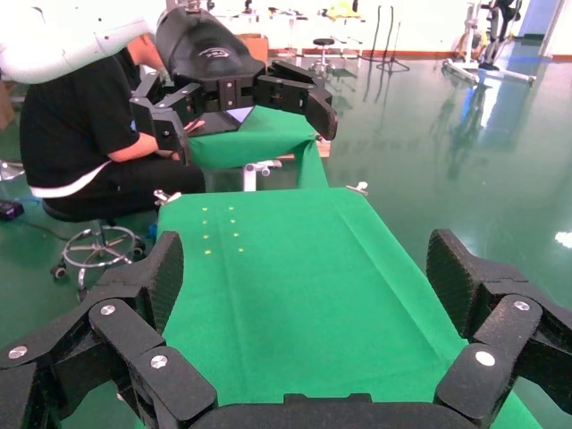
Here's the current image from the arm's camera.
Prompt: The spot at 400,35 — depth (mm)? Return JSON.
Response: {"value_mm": 4864}

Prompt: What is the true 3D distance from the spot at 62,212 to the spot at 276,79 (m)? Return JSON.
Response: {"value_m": 1.223}

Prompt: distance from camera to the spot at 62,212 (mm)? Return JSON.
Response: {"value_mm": 1285}

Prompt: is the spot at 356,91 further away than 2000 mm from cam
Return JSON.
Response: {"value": true}

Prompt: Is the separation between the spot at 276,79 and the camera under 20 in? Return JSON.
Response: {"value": true}

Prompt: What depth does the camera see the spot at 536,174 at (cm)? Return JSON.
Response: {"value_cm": 253.2}

